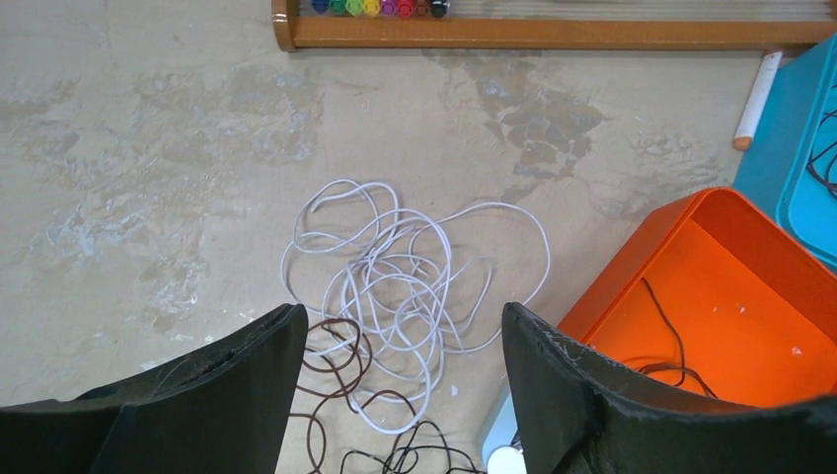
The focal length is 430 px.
Judging by eye, the white chalk-like stick at 756,101 is 34.7 cm from the camera.
To line up with the white chalk-like stick at 756,101, the gripper must shift right.
